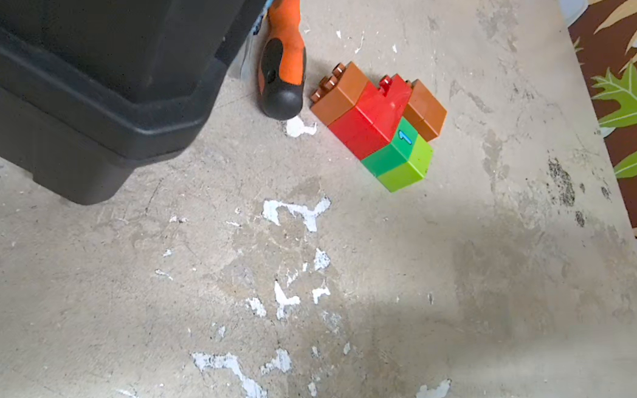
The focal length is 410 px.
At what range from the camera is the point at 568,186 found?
0.577m

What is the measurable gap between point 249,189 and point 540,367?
0.325 metres

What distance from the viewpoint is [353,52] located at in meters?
0.394

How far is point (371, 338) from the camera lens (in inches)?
11.95

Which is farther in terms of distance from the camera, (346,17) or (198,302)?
(346,17)

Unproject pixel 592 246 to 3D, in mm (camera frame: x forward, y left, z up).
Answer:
(569, -308, -57)

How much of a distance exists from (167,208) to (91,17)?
14.9cm

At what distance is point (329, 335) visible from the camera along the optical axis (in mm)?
281

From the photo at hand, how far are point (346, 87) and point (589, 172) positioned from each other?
1.460 feet

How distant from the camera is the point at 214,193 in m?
0.256

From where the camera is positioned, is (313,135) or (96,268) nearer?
(96,268)

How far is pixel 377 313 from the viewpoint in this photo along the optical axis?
1.032 ft

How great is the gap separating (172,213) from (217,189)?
0.119 feet

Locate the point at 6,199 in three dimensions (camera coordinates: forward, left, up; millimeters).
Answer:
(175, 155, 1)

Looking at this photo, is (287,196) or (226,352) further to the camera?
(287,196)

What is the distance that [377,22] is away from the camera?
43.4 cm

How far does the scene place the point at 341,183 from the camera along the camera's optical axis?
0.333m

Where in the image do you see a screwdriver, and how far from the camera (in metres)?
[284,54], 0.290 metres
